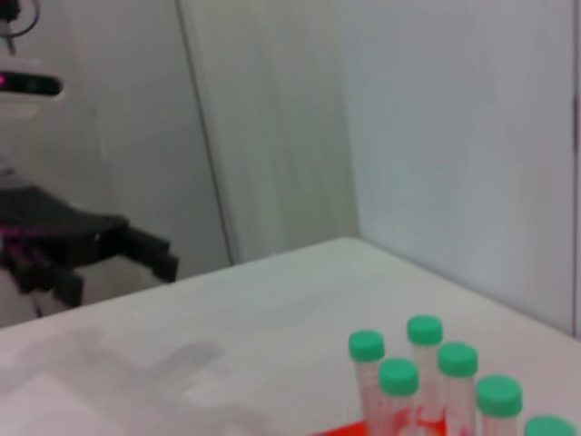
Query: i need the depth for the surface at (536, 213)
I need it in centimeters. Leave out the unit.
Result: 52.6
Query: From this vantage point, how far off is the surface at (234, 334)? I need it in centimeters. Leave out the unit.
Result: 61.5
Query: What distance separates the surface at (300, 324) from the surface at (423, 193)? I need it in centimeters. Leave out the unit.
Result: 22.3
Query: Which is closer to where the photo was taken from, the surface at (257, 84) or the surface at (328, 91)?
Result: surface at (328, 91)
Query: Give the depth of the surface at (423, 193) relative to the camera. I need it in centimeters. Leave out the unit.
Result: 68.0
